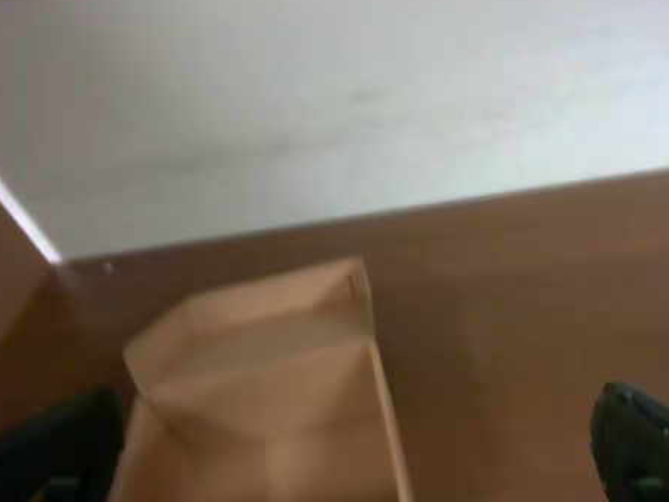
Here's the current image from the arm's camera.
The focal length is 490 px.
1. Should the jaws be shifted right to match up with the box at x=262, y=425?
Nope
2. Along the direction of approach, how far does the box lie ahead of the tips? Measure in centimetres. Leave out the unit.
23.7
3. Looking through the gripper camera, what's the vertical distance between the gripper's aim line and the box? Measure in centimetres.
down 26.5
